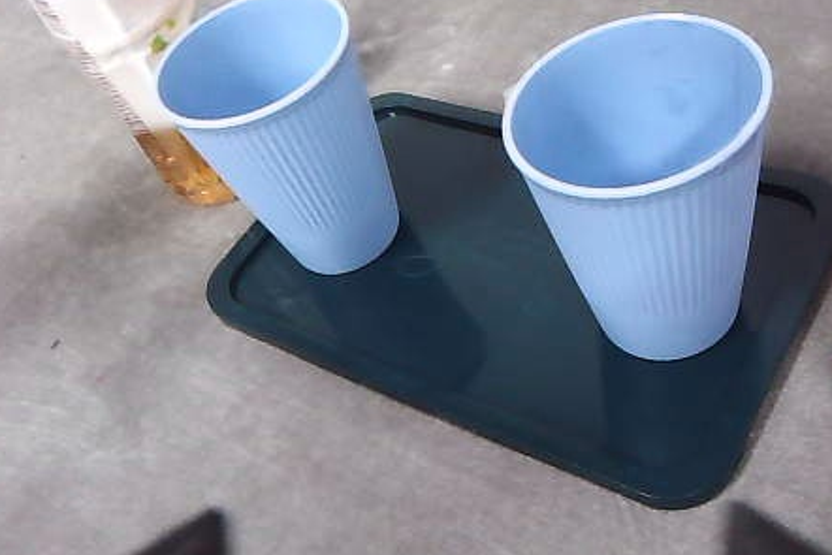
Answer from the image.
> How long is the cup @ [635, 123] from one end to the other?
That's around 11.5 centimetres.
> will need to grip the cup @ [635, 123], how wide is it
roughly 7.7 centimetres
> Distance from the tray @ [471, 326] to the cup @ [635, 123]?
I get 10.9 centimetres.
